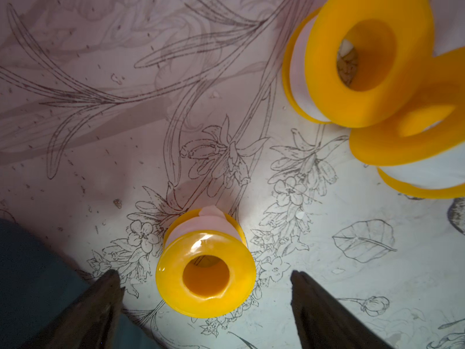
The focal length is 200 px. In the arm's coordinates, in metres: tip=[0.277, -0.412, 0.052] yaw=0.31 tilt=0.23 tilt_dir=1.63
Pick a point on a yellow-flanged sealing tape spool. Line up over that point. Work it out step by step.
Yellow-flanged sealing tape spool: pixel (221, 290)
Where the gripper would land: (204, 235)
Offset right in the image: about 0.009 m
Offset up in the image: about -0.019 m
Image right, in the arm's axes = (cos(yaw), sin(yaw)) = (cos(0.31), sin(0.31)) = (0.952, 0.305)
Image up, in the arm's axes = (-sin(yaw), cos(yaw)) = (-0.305, 0.952)
Move = offset right * image right + offset up * image up = 0.009 * (0.952, 0.305) + (-0.019) * (-0.305, 0.952) = (0.014, -0.015) m
Target = tip + move = (0.277, -0.412) + (0.014, -0.015) = (0.291, -0.427) m
Length of the move = sqrt(0.014^2 + (-0.015)^2) = 0.021 m
Lined up already (within 0.02 m)? 0.021 >= 0.02, so no
